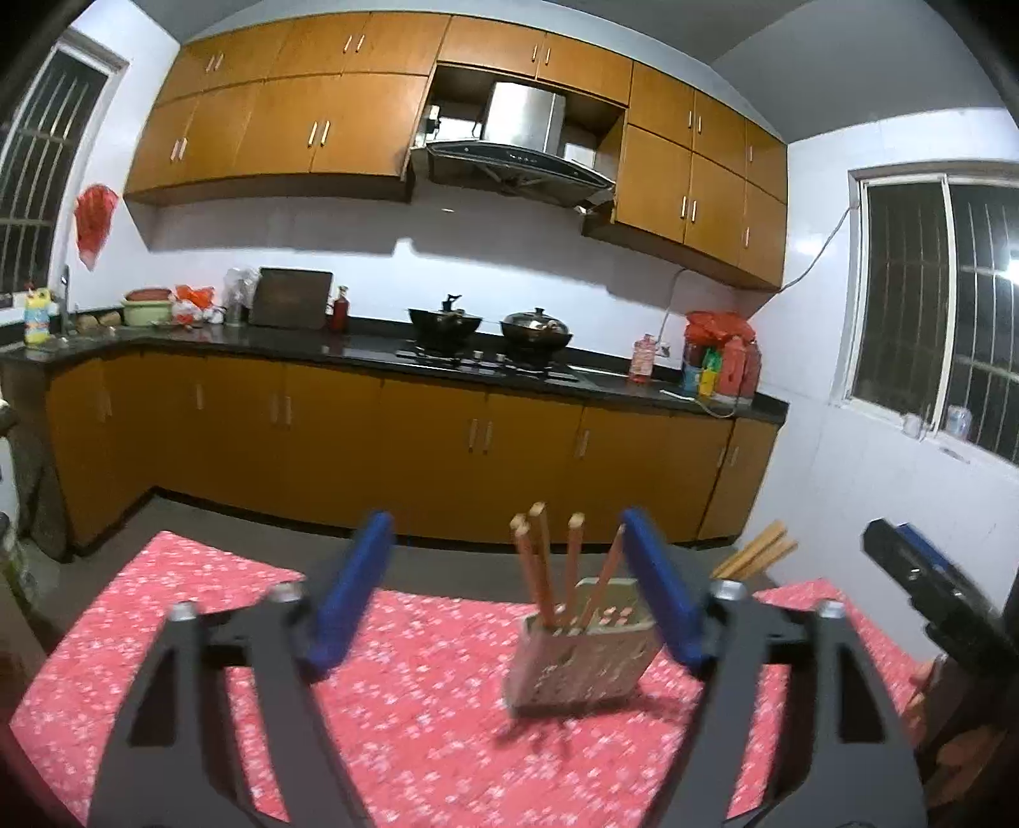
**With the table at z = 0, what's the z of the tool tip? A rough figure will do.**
about 29 centimetres

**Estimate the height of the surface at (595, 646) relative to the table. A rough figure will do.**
about 12 centimetres

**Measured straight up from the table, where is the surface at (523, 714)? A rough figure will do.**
about 0 centimetres

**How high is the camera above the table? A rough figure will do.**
about 35 centimetres

